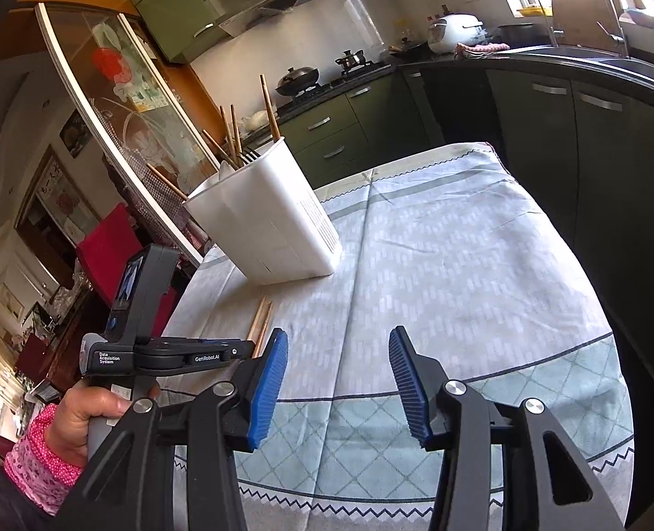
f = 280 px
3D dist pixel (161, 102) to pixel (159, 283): 156.8 cm
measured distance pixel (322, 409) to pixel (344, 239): 22.3 cm
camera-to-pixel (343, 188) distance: 48.6 cm
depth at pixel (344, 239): 36.8 cm
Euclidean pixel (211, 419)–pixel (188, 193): 133.0 cm
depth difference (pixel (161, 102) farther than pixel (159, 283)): 97.3 cm
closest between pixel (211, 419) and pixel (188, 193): Pixel (211, 419)
